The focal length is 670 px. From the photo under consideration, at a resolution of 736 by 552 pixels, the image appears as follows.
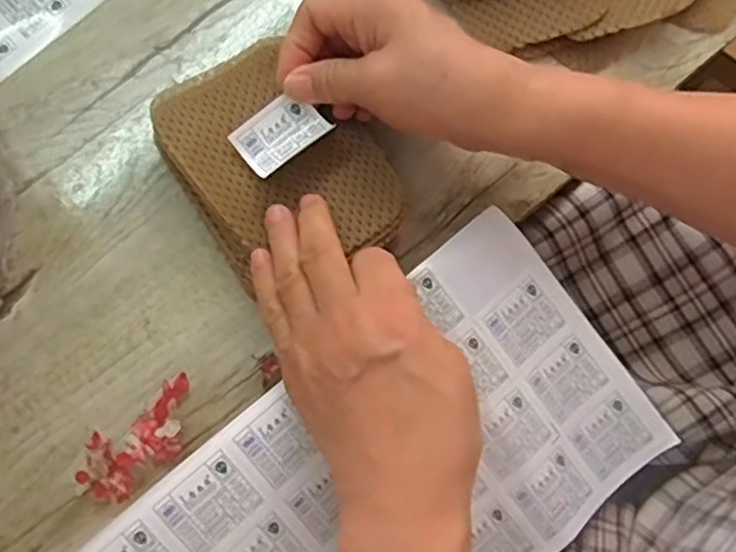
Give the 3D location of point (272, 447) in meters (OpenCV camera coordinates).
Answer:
(-0.045, 0.080, 0.314)

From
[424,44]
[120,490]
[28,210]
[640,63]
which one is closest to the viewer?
[424,44]

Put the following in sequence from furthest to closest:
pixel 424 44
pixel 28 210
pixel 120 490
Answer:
pixel 28 210
pixel 120 490
pixel 424 44

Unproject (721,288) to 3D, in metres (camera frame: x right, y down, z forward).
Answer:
(0.203, 0.007, 0.394)

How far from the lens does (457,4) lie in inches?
15.85

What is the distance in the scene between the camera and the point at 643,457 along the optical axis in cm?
37.4

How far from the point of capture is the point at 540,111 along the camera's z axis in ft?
1.01

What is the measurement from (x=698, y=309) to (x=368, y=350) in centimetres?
22.8

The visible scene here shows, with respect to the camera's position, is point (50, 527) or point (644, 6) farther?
point (644, 6)

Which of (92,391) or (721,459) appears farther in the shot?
(721,459)

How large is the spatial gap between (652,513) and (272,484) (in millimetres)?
222

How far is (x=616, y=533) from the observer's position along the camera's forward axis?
14.88 inches

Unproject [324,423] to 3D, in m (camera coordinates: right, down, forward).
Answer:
(-0.019, 0.062, 0.285)

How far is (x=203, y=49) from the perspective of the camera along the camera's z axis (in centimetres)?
39.6

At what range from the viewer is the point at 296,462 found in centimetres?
32.0

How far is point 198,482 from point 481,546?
0.15 meters

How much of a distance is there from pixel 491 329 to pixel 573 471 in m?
0.09

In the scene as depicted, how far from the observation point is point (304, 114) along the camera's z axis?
1.148 feet

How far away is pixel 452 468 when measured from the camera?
26.8cm

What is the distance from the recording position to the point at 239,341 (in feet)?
1.17

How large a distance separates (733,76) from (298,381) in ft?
2.96

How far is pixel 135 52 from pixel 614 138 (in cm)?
27.3

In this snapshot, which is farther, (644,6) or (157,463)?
(644,6)
